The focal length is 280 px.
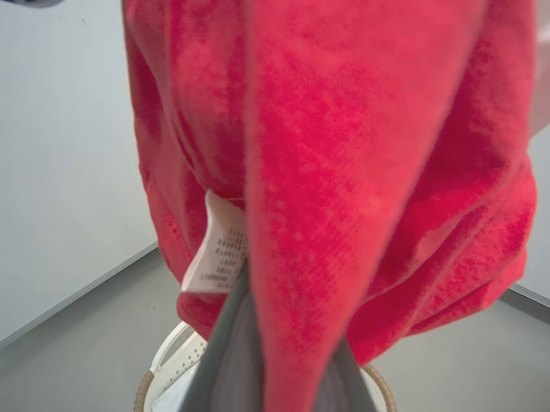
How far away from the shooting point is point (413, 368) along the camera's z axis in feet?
1.688

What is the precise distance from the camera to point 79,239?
1.636 ft

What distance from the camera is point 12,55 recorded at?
0.327m

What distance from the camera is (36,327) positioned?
1.819 feet

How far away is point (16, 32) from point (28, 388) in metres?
0.570

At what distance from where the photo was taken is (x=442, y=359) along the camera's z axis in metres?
0.529

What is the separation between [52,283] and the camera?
494 mm

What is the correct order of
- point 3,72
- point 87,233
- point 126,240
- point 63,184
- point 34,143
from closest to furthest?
point 3,72
point 34,143
point 63,184
point 87,233
point 126,240

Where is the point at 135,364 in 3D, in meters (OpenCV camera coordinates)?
(-0.258, 0.293, 0.507)

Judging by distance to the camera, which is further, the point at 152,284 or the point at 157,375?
the point at 152,284

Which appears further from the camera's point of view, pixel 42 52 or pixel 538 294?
pixel 538 294

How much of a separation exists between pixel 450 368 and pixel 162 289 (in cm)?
59.9

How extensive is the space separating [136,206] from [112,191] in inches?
2.58

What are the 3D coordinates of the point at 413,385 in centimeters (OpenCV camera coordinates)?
(24.4, 31.6, 49.2)

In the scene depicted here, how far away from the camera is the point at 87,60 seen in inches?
15.53

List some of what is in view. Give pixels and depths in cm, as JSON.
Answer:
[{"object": "white slotted plastic basket", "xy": [175, 356], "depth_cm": 41.5}]

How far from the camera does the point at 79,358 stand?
511 mm

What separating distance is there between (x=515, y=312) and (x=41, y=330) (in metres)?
1.005
